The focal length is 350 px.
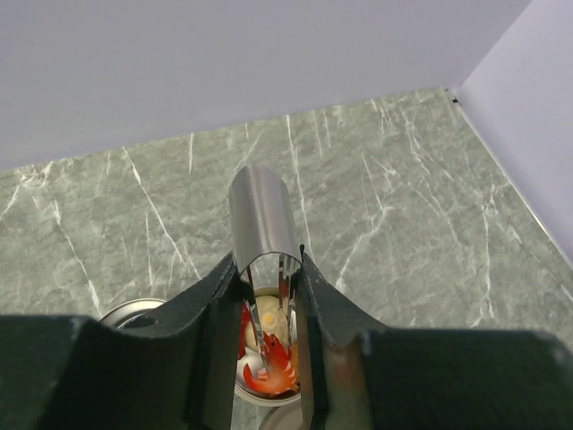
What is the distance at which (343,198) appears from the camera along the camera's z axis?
0.499m

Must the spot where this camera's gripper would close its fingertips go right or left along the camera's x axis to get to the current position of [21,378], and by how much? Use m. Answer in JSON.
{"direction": "left", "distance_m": 0.018}

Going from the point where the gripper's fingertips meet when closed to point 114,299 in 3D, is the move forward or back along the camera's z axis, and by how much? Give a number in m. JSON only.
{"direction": "forward", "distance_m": 0.230}

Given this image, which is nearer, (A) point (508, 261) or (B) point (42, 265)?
(B) point (42, 265)

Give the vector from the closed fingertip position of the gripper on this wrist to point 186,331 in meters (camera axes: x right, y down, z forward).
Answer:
(-0.013, 0.004, -0.082)

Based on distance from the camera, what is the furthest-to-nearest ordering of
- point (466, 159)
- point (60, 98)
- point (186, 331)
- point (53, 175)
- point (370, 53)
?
point (466, 159)
point (370, 53)
point (53, 175)
point (60, 98)
point (186, 331)

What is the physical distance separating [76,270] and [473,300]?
1.630ft

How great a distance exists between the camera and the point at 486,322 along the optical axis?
1.518 ft

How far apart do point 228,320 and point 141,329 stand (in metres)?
0.039

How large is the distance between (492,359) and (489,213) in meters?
0.594

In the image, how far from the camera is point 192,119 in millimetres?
475

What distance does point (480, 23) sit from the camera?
1.773 feet

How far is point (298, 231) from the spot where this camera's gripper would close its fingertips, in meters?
0.313

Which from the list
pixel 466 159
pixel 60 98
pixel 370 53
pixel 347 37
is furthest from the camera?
pixel 466 159

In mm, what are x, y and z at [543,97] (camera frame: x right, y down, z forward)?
(412, -192, 554)

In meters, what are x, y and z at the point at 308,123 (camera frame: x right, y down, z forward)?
(0.036, -0.146, 0.546)

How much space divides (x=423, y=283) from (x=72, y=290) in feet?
1.393

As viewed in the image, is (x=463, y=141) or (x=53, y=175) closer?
(x=53, y=175)

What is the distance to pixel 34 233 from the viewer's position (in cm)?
39.1

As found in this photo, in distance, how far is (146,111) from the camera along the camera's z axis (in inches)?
17.09

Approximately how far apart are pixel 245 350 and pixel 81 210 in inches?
10.33

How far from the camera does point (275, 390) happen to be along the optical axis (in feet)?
1.022

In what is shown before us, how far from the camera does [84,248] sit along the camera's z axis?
1.298 feet

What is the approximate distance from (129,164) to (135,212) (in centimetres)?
7.1

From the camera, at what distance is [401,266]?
472 mm

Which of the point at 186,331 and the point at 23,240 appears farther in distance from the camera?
the point at 23,240

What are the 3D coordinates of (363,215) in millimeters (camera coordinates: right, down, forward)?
(111, -2, 494)
